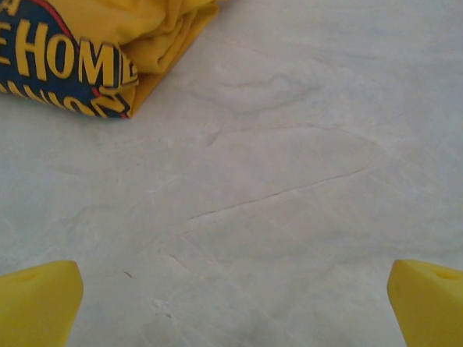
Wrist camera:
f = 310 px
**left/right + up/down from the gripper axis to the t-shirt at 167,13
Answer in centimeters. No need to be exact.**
left by 4 cm; up by 7 cm

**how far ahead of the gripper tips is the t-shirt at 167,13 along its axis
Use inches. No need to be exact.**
roughly 6 in

